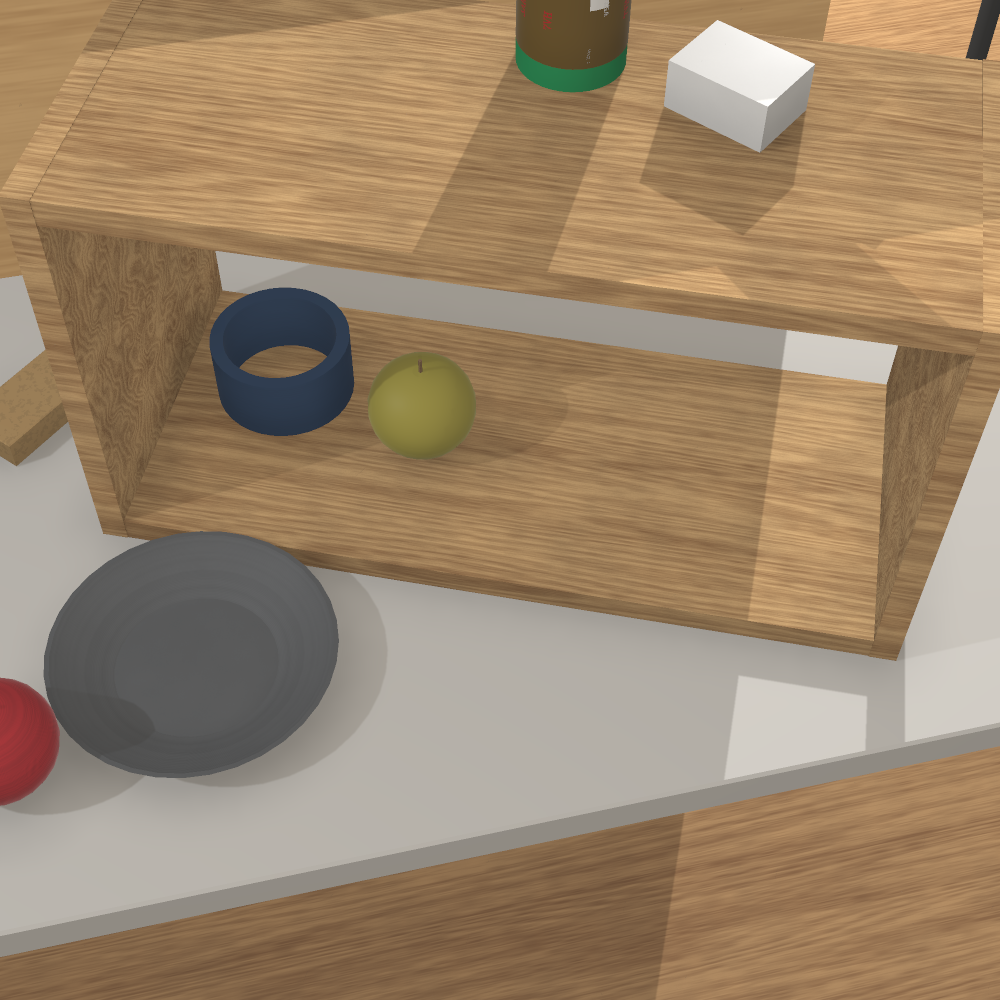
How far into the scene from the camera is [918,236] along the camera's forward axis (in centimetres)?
79.8

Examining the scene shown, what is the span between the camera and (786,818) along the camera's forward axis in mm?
1708

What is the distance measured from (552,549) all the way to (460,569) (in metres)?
0.061

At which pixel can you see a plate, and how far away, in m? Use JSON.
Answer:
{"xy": [191, 654], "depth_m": 0.973}

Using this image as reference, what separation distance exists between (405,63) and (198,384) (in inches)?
12.24

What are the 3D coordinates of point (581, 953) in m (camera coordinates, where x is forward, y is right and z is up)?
(1.612, 0.083, -0.464)

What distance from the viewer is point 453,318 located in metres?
1.161

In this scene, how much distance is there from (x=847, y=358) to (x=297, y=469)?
15.94 inches

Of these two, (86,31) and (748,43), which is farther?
(86,31)

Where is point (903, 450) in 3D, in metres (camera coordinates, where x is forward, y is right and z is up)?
(0.967, 0.247, 0.030)

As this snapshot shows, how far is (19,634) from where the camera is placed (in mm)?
986

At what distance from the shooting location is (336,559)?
100.9 centimetres

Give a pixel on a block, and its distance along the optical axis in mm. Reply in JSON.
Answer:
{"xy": [738, 85], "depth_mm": 825}

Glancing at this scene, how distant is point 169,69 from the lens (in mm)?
878

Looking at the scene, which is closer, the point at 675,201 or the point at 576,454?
the point at 675,201

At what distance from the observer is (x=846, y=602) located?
0.986m

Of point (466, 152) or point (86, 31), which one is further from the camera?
point (86, 31)

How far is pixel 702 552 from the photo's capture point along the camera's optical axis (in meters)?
1.009

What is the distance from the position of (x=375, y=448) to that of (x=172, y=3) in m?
0.311
